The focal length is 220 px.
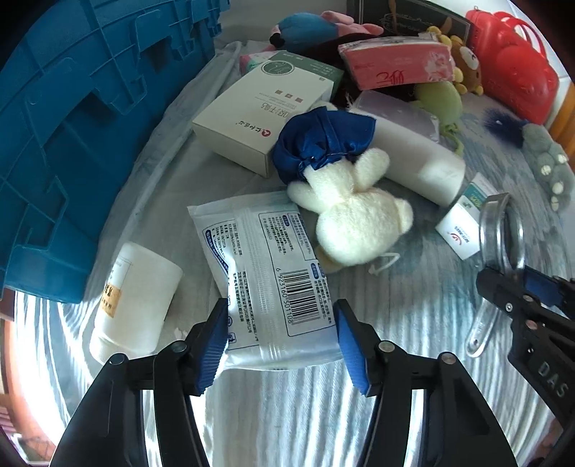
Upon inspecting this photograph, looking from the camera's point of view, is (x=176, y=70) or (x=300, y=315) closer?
(x=300, y=315)

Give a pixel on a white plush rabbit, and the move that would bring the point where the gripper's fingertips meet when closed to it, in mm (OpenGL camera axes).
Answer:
[356,219], offset (38, 48, 22)

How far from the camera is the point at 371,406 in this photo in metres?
0.100

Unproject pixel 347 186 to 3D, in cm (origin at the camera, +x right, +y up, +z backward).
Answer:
(3.4, 3.1, -11.1)

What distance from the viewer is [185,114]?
0.224 metres

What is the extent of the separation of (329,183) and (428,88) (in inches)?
7.84

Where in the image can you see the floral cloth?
(413, 323)

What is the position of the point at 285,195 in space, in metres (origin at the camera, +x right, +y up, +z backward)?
(0.001, 0.033, -0.144)

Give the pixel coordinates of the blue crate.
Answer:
(72, 144)

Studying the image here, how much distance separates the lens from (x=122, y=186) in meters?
0.191

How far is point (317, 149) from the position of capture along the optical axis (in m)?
0.113

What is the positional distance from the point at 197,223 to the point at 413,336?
0.510 feet

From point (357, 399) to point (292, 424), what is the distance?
0.041 m

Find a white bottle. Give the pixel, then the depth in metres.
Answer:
[135, 298], 0.105 metres

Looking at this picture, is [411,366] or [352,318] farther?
[352,318]

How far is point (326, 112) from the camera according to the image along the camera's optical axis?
0.371 feet

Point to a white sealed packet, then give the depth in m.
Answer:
[268, 284], 0.108 m

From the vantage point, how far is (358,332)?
0.275ft

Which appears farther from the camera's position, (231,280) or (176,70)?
(176,70)

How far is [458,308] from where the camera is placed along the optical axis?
116 mm

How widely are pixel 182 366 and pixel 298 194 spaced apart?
11.0cm

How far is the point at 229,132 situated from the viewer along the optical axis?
14.5 cm
